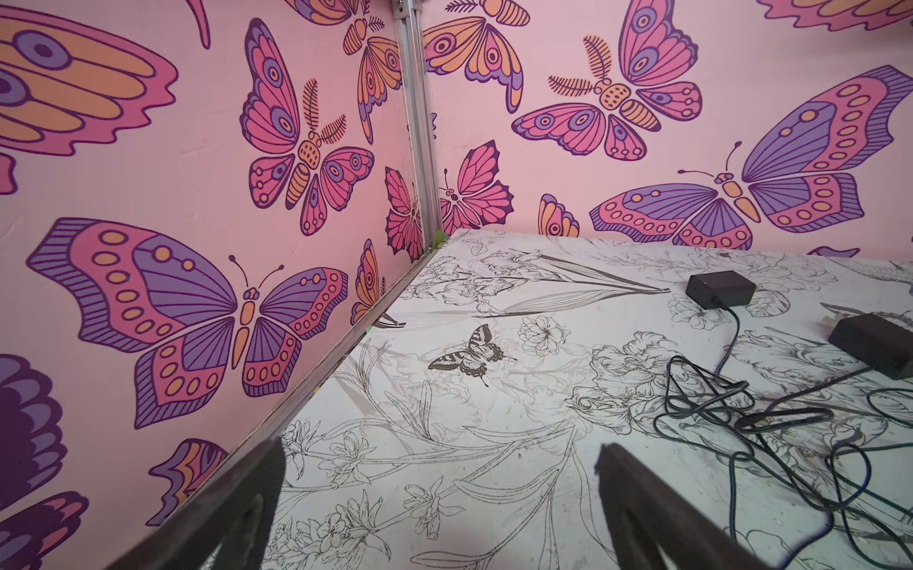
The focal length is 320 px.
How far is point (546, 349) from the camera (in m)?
0.343
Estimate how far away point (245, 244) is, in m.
0.327
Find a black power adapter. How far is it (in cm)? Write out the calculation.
Pixel: (721, 289)
Endpoints: (718, 272), (723, 307)
Size in the image = √((723 - 718)² + (307 - 272)²) = 35 px
Actual size ≈ 4.2 cm
Distance from the camera = focal length × actual size / size in the image = 320 × 4.2 / 35 = 38.4 cm
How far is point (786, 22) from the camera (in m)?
0.365
